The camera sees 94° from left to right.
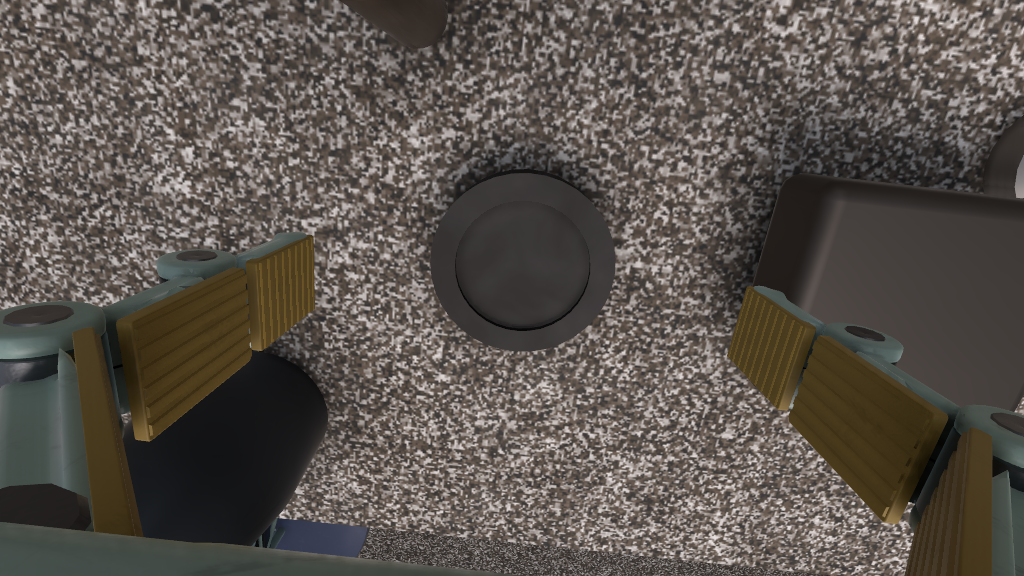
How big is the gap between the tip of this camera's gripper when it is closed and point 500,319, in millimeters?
99

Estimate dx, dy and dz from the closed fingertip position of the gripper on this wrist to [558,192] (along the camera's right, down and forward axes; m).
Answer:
(0.020, -0.057, 0.069)

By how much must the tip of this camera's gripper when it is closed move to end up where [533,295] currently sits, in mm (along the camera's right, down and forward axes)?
(7, 1, 91)

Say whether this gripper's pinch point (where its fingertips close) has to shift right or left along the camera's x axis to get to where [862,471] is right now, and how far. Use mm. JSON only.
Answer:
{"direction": "right", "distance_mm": 86}

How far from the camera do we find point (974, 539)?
2.84 inches

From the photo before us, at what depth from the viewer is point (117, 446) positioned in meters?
0.07

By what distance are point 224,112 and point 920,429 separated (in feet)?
1.14

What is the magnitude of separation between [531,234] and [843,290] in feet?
0.53

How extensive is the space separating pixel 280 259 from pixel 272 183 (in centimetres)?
15.9

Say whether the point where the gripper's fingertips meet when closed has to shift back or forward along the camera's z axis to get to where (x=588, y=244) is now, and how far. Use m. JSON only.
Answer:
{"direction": "forward", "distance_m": 0.077}

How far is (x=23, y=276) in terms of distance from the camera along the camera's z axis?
322 mm

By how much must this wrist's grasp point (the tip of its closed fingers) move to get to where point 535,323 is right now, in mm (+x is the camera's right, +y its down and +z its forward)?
(8, 18, 97)

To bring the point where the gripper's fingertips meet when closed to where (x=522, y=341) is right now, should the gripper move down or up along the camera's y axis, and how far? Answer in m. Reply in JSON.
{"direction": "down", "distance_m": 0.030}

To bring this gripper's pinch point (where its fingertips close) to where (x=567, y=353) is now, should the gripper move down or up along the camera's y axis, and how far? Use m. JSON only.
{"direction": "down", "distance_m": 0.042}

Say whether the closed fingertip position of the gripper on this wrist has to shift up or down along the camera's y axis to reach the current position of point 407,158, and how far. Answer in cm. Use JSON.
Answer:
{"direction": "up", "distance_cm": 8.3}

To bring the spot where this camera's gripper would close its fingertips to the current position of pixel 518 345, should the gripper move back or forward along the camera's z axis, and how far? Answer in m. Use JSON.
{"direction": "forward", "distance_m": 0.099}

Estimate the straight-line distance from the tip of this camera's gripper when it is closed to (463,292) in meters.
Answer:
0.10

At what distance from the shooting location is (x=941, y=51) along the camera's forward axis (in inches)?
10.54

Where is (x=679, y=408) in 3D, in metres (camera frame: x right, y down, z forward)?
(0.120, 0.087, 0.344)

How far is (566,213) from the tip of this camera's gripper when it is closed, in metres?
0.09
